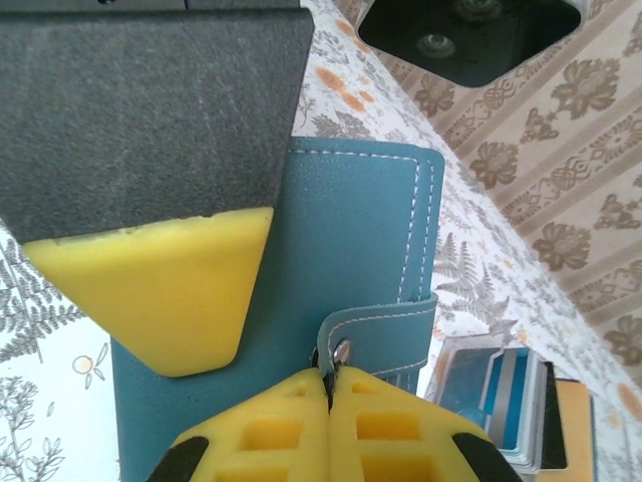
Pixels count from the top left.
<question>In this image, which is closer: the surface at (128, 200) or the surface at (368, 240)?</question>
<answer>It's the surface at (128, 200).</answer>
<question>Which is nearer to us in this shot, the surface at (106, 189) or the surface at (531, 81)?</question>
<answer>The surface at (106, 189) is the nearer one.</answer>
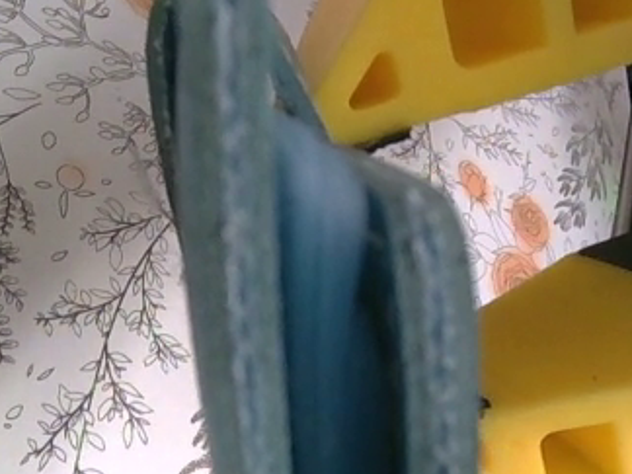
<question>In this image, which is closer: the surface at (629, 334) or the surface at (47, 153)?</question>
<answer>It's the surface at (629, 334).</answer>
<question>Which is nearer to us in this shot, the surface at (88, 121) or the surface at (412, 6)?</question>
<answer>The surface at (412, 6) is the nearer one.</answer>
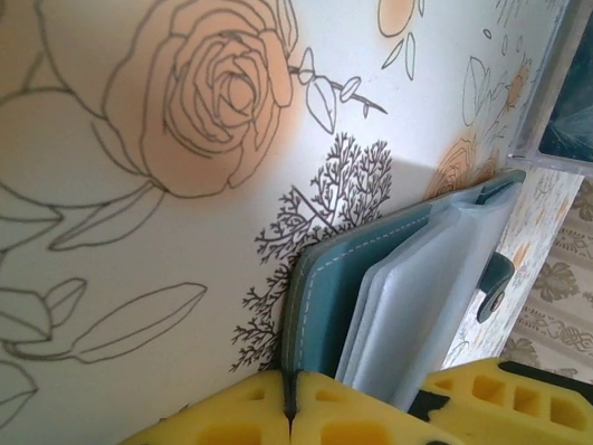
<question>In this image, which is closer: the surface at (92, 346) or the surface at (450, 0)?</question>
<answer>It's the surface at (92, 346).</answer>
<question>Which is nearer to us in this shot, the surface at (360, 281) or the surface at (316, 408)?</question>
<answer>The surface at (316, 408) is the nearer one.</answer>
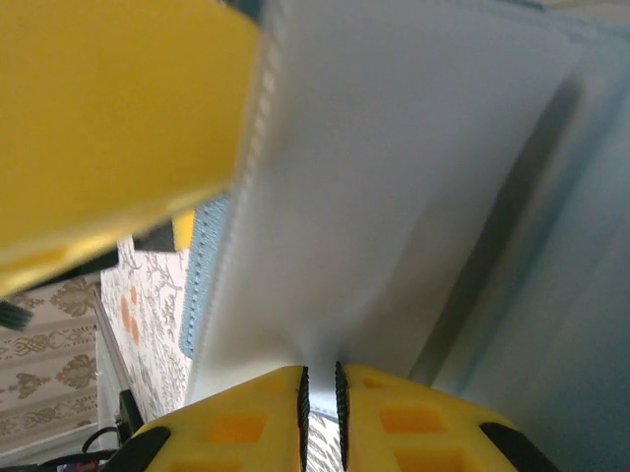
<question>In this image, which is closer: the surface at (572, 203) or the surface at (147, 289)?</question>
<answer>It's the surface at (572, 203).</answer>
